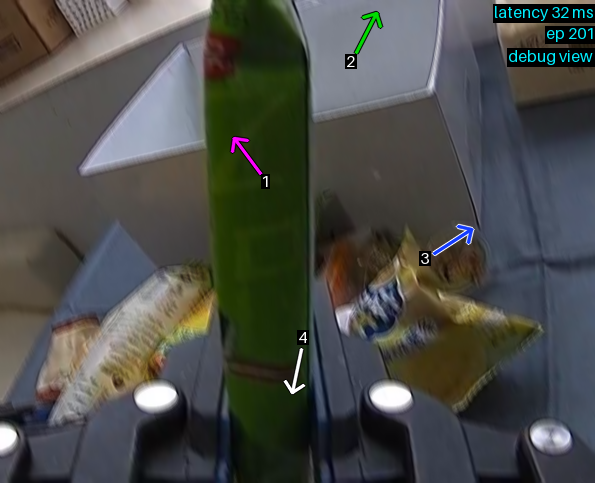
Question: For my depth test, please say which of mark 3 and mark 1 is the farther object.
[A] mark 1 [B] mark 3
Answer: [B]

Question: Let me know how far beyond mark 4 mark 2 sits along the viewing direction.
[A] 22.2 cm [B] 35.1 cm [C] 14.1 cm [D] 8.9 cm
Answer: [B]

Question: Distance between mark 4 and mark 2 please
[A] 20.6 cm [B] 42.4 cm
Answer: [B]

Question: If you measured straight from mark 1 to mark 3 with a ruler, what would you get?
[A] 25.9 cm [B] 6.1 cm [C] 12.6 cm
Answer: [A]

